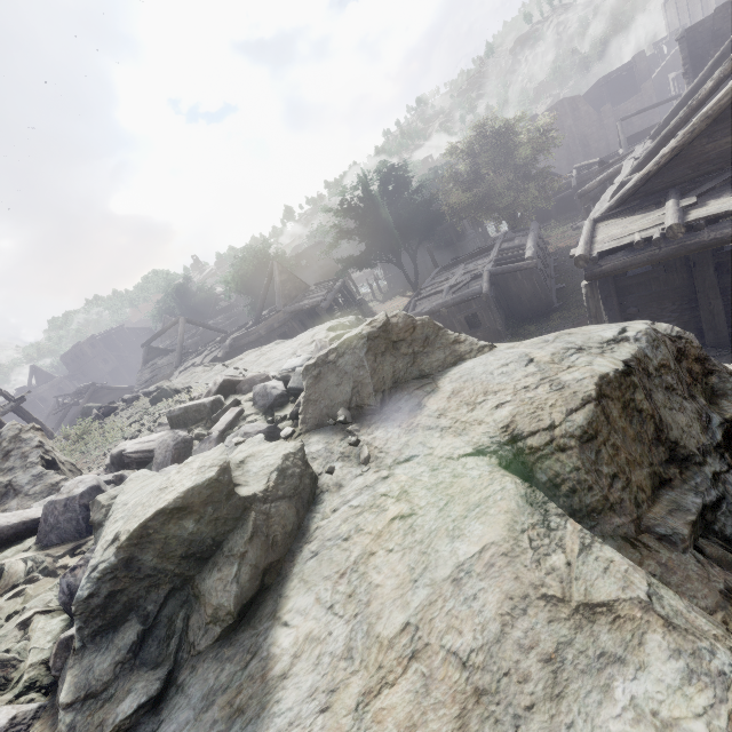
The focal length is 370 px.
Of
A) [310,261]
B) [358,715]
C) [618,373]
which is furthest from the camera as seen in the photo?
[310,261]

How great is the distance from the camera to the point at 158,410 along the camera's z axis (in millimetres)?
9312

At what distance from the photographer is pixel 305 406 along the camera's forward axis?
348 cm

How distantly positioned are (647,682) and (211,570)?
181cm

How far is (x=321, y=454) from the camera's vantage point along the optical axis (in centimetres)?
292

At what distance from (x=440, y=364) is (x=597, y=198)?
24.3 m

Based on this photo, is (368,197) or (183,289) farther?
(183,289)

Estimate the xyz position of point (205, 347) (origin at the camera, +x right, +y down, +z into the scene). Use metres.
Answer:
(-14.45, -1.70, 32.91)

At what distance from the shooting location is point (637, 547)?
1686 mm

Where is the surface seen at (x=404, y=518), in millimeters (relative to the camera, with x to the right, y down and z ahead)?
(194, 774, 1854)

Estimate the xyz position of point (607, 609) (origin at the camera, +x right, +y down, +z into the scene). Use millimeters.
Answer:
(798, 802, 1208)

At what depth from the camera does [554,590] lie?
1.28 meters

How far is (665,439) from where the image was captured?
7.17 ft

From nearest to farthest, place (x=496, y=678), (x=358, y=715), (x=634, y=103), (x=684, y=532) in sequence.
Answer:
(x=496, y=678) < (x=358, y=715) < (x=684, y=532) < (x=634, y=103)

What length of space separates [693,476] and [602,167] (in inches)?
1051

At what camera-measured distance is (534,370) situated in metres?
2.42

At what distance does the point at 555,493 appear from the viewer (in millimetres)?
1827

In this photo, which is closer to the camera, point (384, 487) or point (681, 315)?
point (384, 487)

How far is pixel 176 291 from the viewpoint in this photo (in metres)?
61.0

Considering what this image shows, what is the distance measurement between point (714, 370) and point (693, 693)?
8.79ft

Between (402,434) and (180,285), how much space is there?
67.7 meters

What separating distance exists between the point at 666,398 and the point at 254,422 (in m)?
3.64
